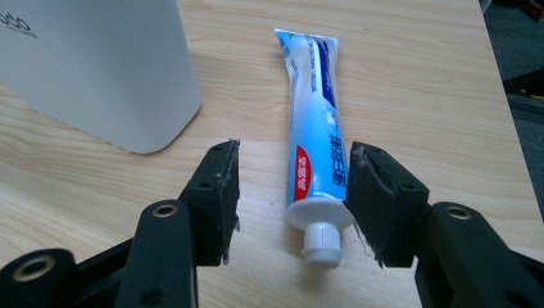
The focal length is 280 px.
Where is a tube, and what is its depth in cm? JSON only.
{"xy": [314, 129], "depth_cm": 15.6}
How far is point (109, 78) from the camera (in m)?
0.14
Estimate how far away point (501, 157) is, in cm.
18.9
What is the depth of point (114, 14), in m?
0.12
